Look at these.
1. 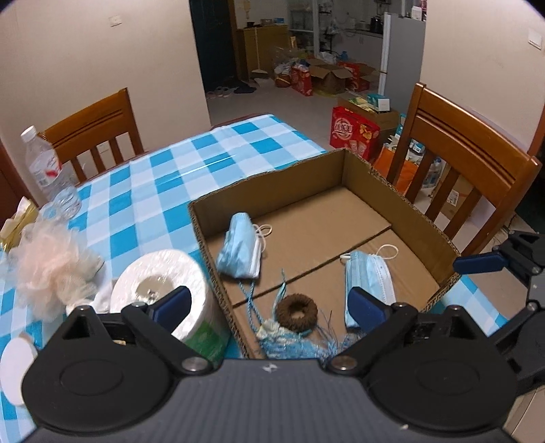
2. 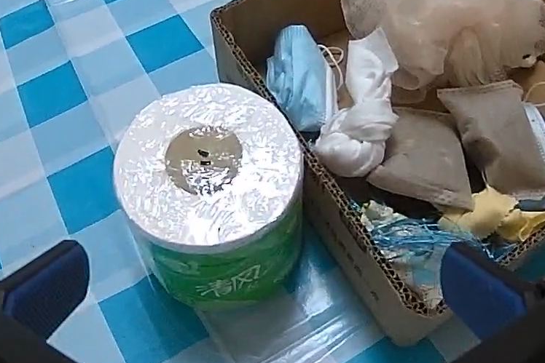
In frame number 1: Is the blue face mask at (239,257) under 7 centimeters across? Yes
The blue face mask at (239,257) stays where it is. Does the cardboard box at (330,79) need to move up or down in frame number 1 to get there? down
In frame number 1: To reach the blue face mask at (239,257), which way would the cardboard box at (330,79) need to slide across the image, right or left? left
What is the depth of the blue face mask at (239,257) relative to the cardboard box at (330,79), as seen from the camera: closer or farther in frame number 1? closer
